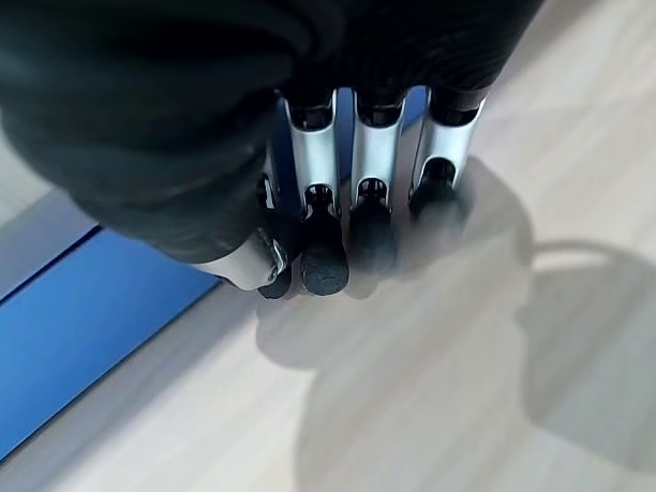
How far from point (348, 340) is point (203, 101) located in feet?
0.346

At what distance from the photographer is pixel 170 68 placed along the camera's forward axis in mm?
39

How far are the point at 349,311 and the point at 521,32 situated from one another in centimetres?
9.9

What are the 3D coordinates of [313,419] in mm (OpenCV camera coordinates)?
(-5, 63, 118)

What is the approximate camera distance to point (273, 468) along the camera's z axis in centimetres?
11.3

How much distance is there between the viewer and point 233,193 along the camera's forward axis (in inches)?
2.39

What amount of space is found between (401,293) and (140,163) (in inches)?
4.31

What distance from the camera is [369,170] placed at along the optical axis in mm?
136

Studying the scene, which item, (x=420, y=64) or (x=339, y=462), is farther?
(x=339, y=462)

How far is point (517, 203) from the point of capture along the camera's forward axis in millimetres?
144

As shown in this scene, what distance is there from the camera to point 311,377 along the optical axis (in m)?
0.127

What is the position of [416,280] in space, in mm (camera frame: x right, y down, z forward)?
(35, 14, 136)

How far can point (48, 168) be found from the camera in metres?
0.043

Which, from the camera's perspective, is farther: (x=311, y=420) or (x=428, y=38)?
(x=311, y=420)

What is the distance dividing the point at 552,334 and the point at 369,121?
9.3 cm

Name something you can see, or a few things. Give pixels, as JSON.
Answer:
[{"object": "pale wood shelf", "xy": [432, 400]}, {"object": "blue folder", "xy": [78, 356]}]

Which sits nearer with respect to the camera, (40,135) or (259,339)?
(40,135)

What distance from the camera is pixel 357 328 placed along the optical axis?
0.132m
